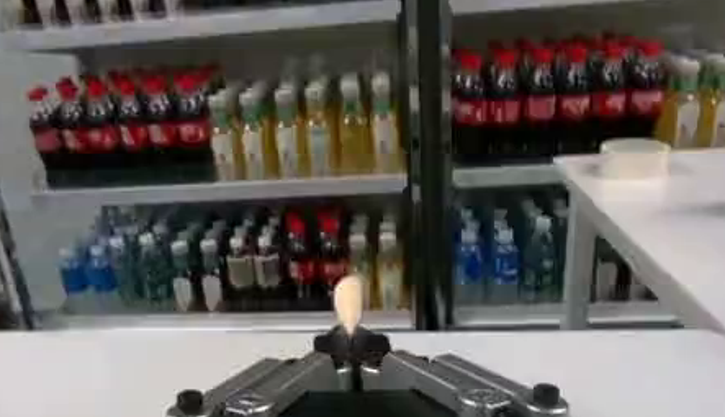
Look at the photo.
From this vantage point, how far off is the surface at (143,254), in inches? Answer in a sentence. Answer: The surface at (143,254) appears at a camera distance of 50.1 inches.
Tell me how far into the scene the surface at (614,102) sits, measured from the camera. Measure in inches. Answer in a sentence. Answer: The surface at (614,102) lies at roughly 44.9 inches from the camera.
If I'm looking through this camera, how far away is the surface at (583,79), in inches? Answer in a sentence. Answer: In camera coordinates, the surface at (583,79) has a depth of 45.2 inches.
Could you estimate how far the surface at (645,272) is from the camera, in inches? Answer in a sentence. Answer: The surface at (645,272) has a depth from the camera of 23.6 inches.
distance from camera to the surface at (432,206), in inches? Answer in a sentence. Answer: The distance from the camera to the surface at (432,206) comes out to 44.1 inches.
